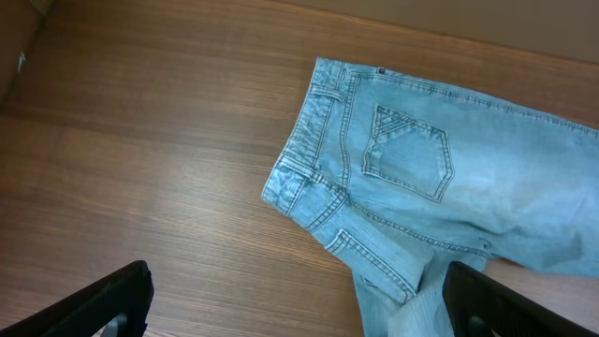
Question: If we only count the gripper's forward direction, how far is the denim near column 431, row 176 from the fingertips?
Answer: 30 centimeters

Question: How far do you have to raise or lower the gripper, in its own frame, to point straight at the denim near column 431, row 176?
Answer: 12 centimeters down

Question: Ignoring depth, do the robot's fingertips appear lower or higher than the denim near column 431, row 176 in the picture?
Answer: lower

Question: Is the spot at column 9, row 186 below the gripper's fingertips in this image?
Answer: no

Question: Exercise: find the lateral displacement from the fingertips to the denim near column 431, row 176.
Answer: 18 centimeters to the right

